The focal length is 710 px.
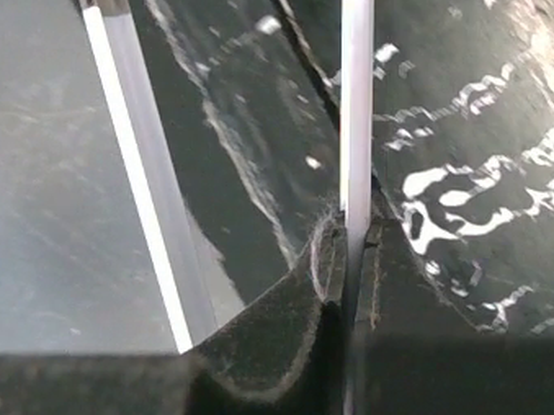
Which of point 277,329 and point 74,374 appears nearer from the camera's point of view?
point 74,374

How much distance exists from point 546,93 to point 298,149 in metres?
0.141

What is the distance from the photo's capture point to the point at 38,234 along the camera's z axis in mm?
539

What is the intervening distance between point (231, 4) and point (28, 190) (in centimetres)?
22.7

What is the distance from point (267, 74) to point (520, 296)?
178 mm

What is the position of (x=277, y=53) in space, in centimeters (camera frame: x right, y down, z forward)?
(0.1, -8.3, 37.8)

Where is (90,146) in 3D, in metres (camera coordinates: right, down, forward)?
(-0.116, -0.040, 0.478)

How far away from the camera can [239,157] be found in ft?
1.360

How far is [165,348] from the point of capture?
1.672ft

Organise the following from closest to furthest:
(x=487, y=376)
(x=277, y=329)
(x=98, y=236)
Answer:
(x=487, y=376), (x=277, y=329), (x=98, y=236)

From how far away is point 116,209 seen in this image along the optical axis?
48.5cm

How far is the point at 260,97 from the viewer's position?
1.289 feet

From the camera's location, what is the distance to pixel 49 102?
0.483m

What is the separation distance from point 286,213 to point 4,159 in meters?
0.230

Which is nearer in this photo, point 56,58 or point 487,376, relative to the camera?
point 487,376

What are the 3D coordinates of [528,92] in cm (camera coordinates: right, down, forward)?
(11.5, -5.3, 31.0)

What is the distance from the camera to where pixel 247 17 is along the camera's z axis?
380mm

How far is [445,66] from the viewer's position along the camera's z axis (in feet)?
1.074

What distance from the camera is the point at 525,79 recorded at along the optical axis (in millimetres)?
308

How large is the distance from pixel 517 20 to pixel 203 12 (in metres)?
0.175

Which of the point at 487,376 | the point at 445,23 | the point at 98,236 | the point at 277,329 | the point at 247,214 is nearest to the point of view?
the point at 487,376

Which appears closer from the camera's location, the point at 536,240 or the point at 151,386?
the point at 151,386

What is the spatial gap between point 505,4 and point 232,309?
25.5cm
